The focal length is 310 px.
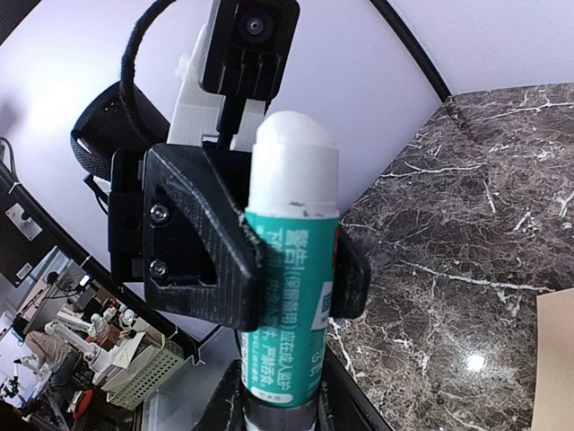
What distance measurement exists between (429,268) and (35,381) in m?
3.755

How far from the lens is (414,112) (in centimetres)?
79.3

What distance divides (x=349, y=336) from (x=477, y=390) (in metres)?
0.222

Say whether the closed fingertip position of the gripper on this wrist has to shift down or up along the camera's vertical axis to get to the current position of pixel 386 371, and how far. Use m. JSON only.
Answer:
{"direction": "down", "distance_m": 0.146}

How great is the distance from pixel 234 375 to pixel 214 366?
0.624m

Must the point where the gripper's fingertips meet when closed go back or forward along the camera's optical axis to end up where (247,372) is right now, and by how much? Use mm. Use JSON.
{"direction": "back", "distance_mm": 21}

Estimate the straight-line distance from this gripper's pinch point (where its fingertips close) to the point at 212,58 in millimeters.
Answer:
124

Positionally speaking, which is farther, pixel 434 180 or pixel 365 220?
pixel 365 220

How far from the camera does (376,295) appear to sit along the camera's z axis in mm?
460

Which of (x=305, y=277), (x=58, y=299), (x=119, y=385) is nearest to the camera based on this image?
(x=305, y=277)

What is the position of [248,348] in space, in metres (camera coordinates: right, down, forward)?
(-0.007, 0.033, 0.072)

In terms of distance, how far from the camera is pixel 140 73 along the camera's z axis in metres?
0.587

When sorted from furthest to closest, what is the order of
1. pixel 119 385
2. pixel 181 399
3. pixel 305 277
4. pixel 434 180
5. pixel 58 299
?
pixel 58 299
pixel 119 385
pixel 181 399
pixel 434 180
pixel 305 277

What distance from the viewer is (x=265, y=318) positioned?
6.8cm

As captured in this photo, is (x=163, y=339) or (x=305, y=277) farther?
(x=163, y=339)

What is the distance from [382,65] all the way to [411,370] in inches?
29.24

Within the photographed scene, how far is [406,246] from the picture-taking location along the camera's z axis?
0.488 meters

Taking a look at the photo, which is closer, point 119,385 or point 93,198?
point 93,198

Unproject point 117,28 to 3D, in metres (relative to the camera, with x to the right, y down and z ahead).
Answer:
(-0.369, -0.428, 0.545)

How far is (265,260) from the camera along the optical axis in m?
0.067

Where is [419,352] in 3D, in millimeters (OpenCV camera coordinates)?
(175, 169, 329)

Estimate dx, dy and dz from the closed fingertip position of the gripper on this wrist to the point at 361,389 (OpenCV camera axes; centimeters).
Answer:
(10.8, 17.3, 25.3)

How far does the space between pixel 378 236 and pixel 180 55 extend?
57.5 centimetres

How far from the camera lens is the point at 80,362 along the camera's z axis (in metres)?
2.336

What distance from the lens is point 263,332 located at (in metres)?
0.069

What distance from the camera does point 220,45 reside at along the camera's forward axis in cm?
11.4

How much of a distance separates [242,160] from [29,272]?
809 mm
